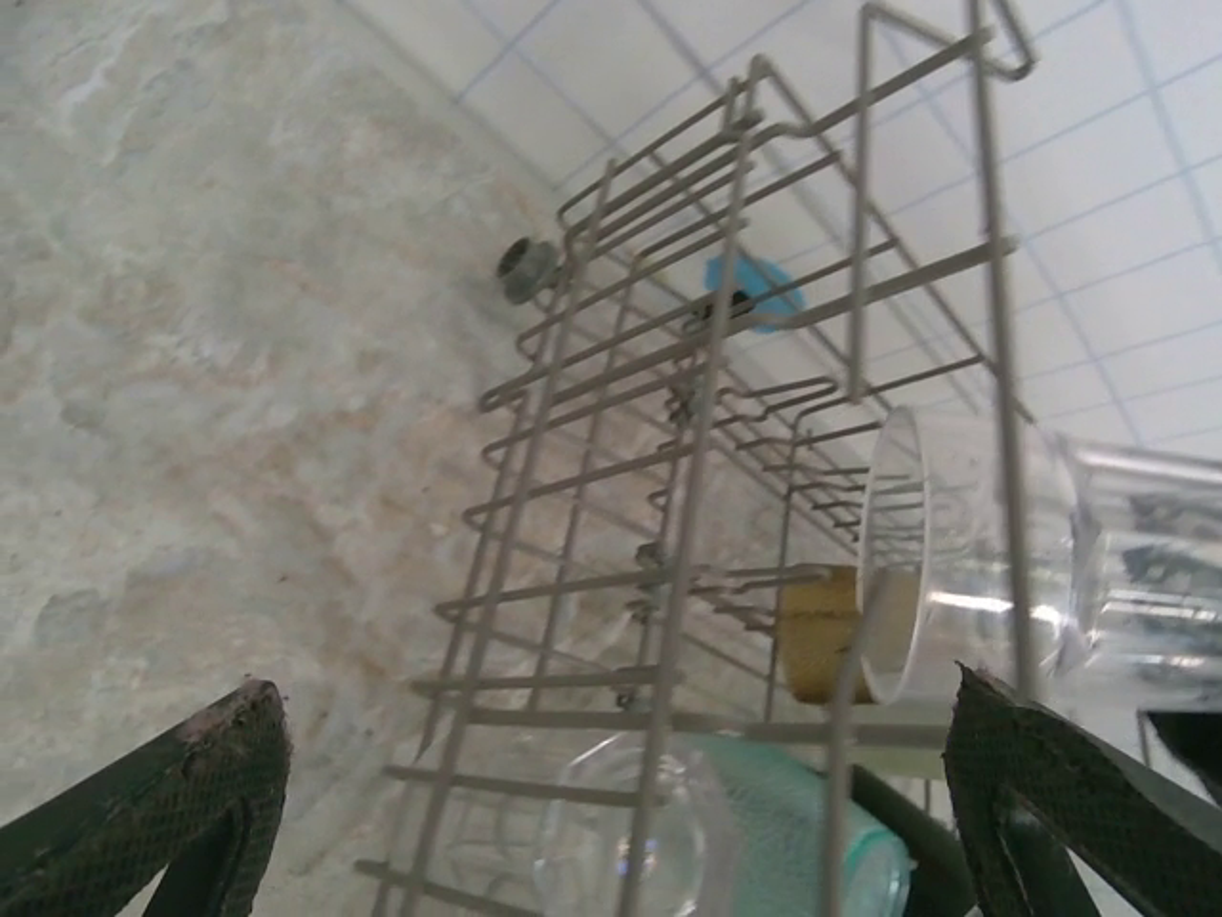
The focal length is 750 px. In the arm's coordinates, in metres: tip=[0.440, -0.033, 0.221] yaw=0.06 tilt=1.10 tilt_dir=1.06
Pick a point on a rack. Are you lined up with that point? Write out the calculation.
Rack: pixel (711, 530)
Spot straight below the gripper: (131, 738)
Error right in the image ≈ 0.302 m
Error up in the image ≈ 0.128 m
Image right, in the arm's axes = (cos(yaw), sin(yaw)) = (cos(0.06), sin(0.06)) = (0.998, 0.060)
Image up, in the arm's axes = (-sin(yaw), cos(yaw)) = (-0.060, 0.998)
Move = error right × image right + error up × image up = 0.302 × (0.998, 0.060) + 0.128 × (-0.060, 0.998) = (0.294, 0.146) m
Target = tip + move = (0.440, -0.033) + (0.294, 0.146) = (0.734, 0.113) m
Distance to move = √(0.294² + 0.146²) = 0.328 m
Lined up (within 0.02 m)? 0.328 ≥ 0.02, so no
